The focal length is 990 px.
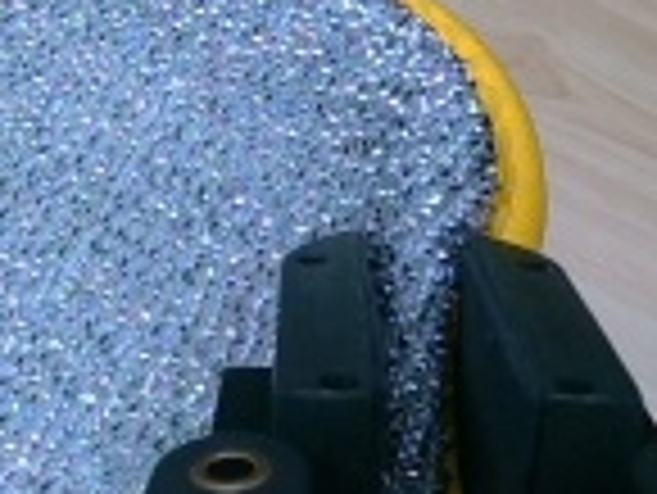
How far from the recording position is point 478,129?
5.00 inches

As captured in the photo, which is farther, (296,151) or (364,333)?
(296,151)

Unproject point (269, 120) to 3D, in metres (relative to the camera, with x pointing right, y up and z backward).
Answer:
(-0.008, 0.018, -0.141)

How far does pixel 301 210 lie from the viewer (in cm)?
12.9

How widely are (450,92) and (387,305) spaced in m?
0.036

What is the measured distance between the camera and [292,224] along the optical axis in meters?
0.128

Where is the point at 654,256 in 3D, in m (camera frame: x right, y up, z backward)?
(0.101, -0.003, -0.305)

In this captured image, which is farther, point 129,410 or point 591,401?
point 129,410

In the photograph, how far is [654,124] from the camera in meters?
0.329

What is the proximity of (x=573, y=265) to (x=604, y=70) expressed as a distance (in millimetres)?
79

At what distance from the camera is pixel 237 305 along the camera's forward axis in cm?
12.3

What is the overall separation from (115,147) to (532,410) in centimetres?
9.1

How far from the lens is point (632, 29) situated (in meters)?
0.351

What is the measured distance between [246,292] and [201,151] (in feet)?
0.092

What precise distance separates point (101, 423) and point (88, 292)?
0.84 inches

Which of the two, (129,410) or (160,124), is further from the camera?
(160,124)

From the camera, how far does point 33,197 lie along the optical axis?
147 millimetres

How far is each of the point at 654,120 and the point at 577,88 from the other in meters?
0.028

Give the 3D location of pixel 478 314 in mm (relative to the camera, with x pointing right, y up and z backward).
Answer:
(14, -7, -95)

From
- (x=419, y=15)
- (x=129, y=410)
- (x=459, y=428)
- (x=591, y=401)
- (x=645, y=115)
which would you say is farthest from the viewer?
(x=645, y=115)

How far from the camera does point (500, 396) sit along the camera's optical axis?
0.084 m

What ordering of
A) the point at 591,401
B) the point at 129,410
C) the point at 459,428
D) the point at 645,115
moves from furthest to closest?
the point at 645,115
the point at 129,410
the point at 459,428
the point at 591,401

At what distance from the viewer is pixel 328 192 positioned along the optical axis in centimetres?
13.0
